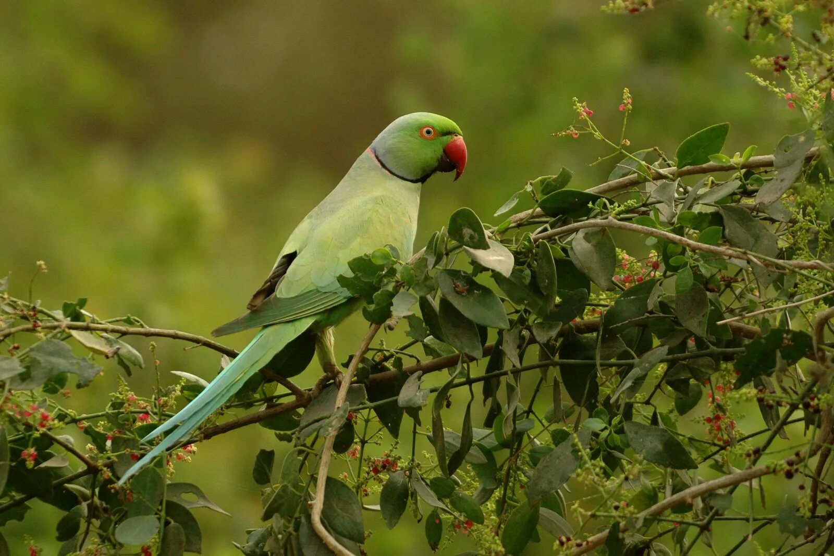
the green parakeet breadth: 7.4 centimetres
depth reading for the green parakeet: 95.2 centimetres
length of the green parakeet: 37.0 centimetres
